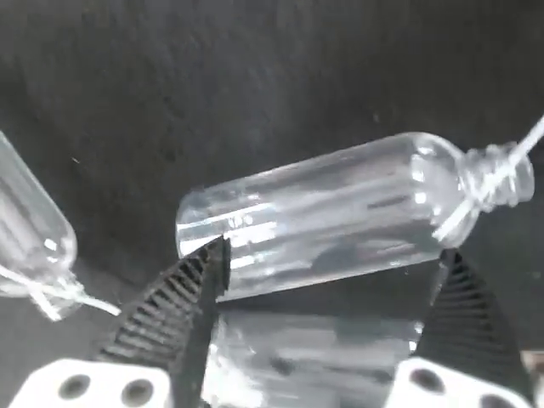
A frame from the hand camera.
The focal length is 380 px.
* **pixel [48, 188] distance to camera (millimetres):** 181
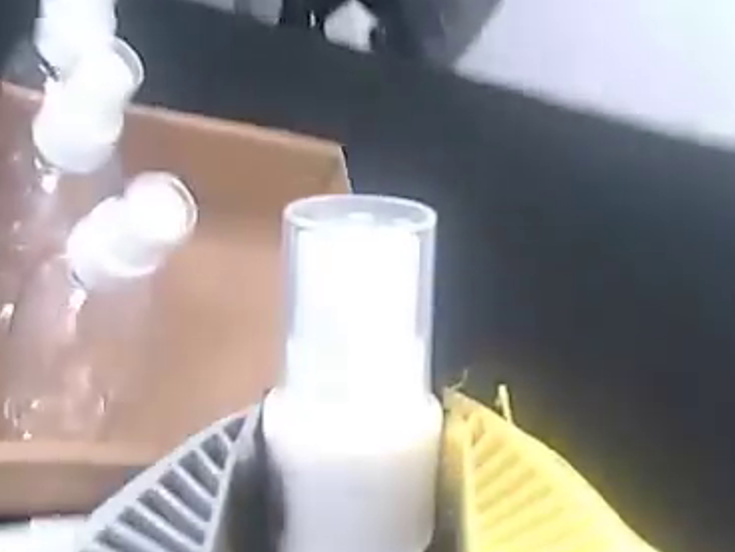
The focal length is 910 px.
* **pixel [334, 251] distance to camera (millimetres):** 109
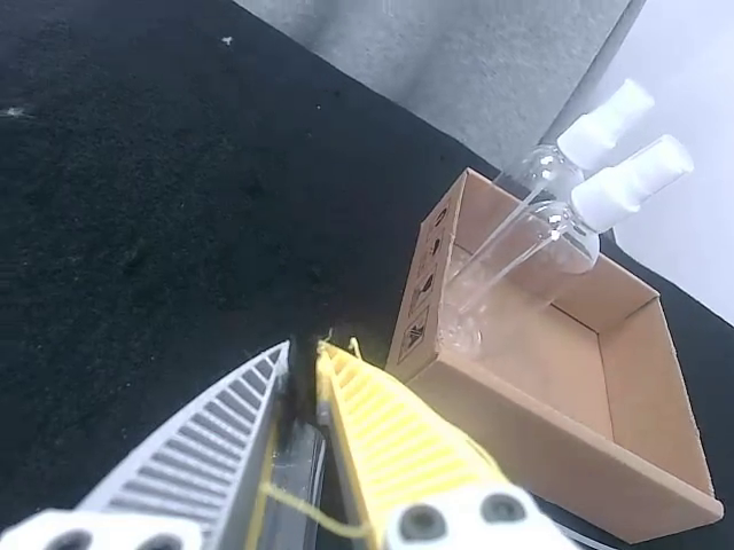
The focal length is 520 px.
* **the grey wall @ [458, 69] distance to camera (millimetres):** 565
